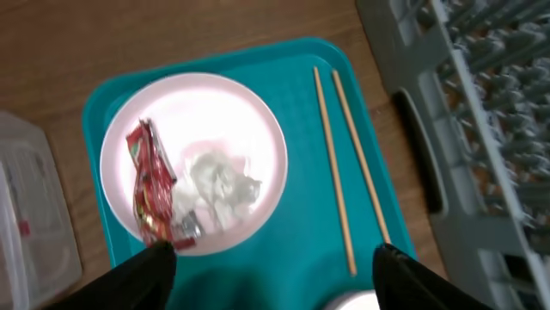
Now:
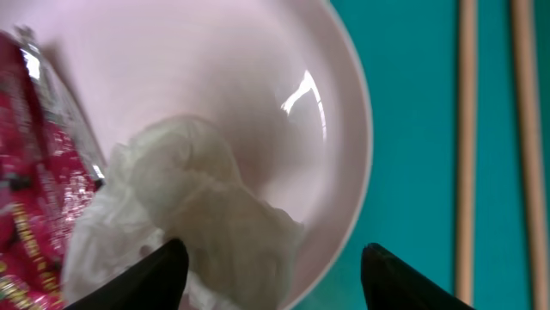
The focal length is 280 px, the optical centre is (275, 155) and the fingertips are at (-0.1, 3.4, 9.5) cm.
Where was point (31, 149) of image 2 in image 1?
[149, 165]
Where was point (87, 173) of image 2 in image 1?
[169, 175]
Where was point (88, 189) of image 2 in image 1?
[169, 182]
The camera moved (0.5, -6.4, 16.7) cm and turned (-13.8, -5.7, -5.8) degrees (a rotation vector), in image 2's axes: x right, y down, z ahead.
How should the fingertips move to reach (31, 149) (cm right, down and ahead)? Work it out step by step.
Match in image 1: (149, 165)
Lens distortion: small
With the camera's turn undone = (149, 165) rotated by (13.8, 5.7, 5.8) degrees = (182, 86)
Disparity in x = 182 - 31 = 151 px
Pixels from centre = 182 - 275 = -93 px
Depth = (focal length · move right - pixels from centre · move ahead) / disparity = (280 · 0.5 - (-93) · 16.7) / 151 = (140 - (-1553.1)) / 151 = 1693.1 / 151 = 11.2 cm
Right of the camera ≈ -9.9 cm
Down from the camera ≈ -0.3 cm
Offset = (right, down, depth) - fingertips = (-9.9, -0.3, 11.2) - (-0.1, 3.4, 9.5) = (-9.8, -3.7, 1.7) cm
Between the fingers? no
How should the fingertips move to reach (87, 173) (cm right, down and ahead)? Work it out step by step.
Match in image 1: (169, 175)
Lens distortion: small
With the camera's turn undone = (169, 175) rotated by (13.8, 5.7, 5.8) degrees = (200, 98)
Disparity in x = 200 - 87 = 113 px
Pixels from centre = 200 - 275 = -75 px
Depth = (focal length · move right - pixels from centre · move ahead) / disparity = (280 · 0.5 - (-75) · 16.7) / 113 = (140 - (-1252.5)) / 113 = 1392.5 / 113 = 12.3 cm
Right of the camera = (x - centre x) · depth / focal length = (87 - 275) · 12.3 / 280 = -8.3 cm
Down from the camera = (y - centre y) · depth / focal length = (173 - 155) · 12.3 / 280 = 0.8 cm
Offset = (right, down, depth) - fingertips = (-8.3, 0.8, 12.3) - (-0.1, 3.4, 9.5) = (-8.2, -2.6, 2.8) cm
Between the fingers? no
